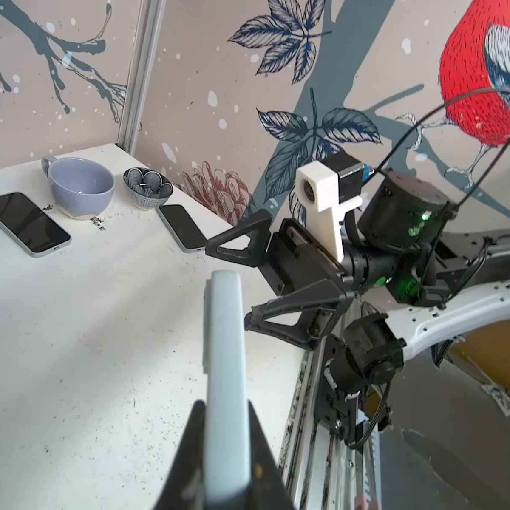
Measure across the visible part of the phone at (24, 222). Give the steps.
True span ≈ 7.4 cm
Endpoints: (11, 236), (39, 207)
Span in the image = √((39 − 11)² + (236 − 207)²) = 40 px
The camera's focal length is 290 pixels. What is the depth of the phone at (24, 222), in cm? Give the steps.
Depth = focal length × true span / span in the image = 290 × 7.4 / 40 = 53.6 cm
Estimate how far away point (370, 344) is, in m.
0.446
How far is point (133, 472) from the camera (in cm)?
32.7
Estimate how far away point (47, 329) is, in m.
0.402
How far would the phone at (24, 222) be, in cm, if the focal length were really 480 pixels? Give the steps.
Depth = focal length × true span / span in the image = 480 × 7.4 / 40 = 88.8 cm
